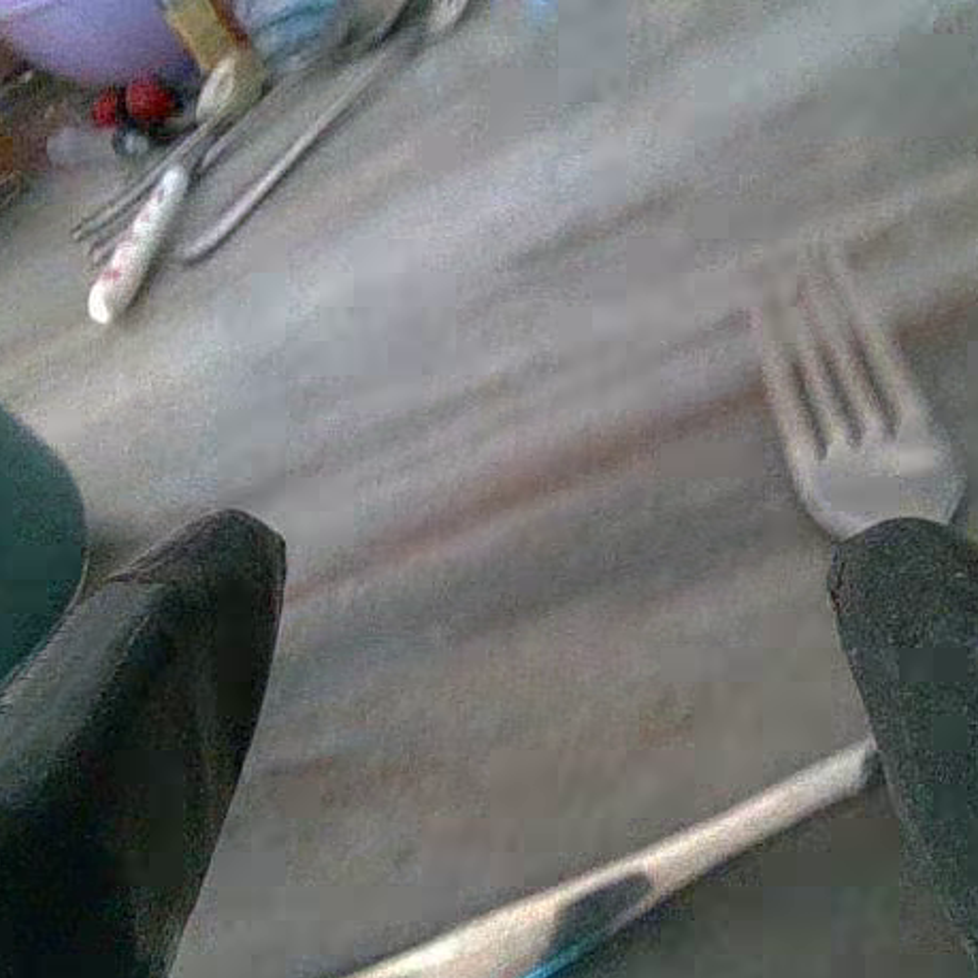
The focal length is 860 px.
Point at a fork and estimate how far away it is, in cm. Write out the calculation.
Position in the image: (853, 416)
Opposite edges: (780, 436), (910, 368)
Size in pixels = √((910 − 780)² + (436 − 368)²) = 147 px
True size ≈ 2.5 cm
Distance = focal length × true size ÷ size in pixels = 860 × 2.5 ÷ 147 = 14.6 cm
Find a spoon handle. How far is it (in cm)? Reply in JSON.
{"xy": [663, 887], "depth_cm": 11.3}
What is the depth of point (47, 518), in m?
0.188
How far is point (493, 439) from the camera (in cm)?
17.8
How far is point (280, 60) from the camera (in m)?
0.361
